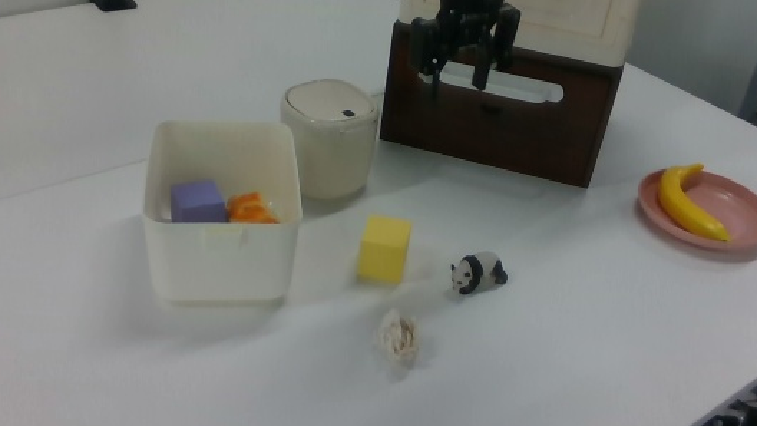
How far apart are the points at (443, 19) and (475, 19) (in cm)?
3.9
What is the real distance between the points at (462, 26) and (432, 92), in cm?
8.7
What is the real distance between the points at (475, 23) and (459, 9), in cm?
4.4
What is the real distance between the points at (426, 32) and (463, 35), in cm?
4.9
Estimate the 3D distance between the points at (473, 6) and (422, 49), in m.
0.074
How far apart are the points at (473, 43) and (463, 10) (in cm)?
6.5
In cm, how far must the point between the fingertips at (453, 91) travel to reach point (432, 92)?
4.5
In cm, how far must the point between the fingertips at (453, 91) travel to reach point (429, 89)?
4.7
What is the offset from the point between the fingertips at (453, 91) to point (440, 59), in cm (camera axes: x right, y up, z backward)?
-2.2, 3.1, 5.9
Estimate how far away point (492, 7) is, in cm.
97.1
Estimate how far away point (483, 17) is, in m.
1.010
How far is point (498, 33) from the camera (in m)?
1.064
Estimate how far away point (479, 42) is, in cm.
102.9
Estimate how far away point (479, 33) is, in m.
1.021
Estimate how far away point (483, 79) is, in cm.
107.3
